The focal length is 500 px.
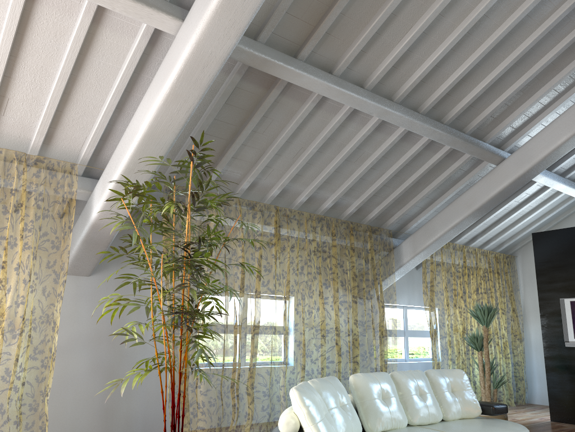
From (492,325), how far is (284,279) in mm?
7857

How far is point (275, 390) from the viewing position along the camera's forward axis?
9.68m

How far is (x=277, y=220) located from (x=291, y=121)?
437 inches

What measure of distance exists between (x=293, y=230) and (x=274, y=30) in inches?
276

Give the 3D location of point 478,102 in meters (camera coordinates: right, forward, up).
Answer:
(2.13, 5.58, 1.27)

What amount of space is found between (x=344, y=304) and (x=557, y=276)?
5.03 meters

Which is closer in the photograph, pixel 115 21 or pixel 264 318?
pixel 115 21

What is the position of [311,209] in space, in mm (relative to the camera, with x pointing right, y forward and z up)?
(308, 6433, 83)

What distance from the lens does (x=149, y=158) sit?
4.13 meters

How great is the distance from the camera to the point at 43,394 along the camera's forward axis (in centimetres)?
889

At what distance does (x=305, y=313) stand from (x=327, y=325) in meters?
0.91

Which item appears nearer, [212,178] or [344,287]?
[212,178]

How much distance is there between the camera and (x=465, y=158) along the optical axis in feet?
20.8

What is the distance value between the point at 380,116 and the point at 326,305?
6693mm

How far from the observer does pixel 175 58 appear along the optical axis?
140 inches

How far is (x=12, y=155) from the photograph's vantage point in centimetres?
1047

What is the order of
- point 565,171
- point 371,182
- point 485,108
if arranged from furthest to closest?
point 565,171 → point 371,182 → point 485,108

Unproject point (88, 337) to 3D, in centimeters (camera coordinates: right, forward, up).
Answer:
(-207, 519, -127)

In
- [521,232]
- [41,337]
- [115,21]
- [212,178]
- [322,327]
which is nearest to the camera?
[115,21]

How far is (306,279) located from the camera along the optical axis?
932cm

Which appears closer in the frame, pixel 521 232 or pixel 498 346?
pixel 521 232

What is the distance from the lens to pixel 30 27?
11.8ft

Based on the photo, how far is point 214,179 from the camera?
536 cm
